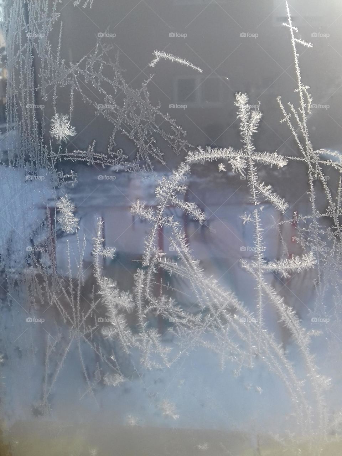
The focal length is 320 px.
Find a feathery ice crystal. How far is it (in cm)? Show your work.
Pixel: (61, 128)
Opposite edges: (56, 114), (66, 141)
Size in pixels = √((66 - 56)² + (141 - 114)²) = 29 px
True size ≈ 1.5 cm
Depth = focal length · true size / size in pixels = 320 · 1.5 / 29 = 16.6 cm
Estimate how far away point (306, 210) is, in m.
0.16
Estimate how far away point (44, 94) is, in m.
0.16
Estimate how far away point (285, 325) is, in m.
0.17
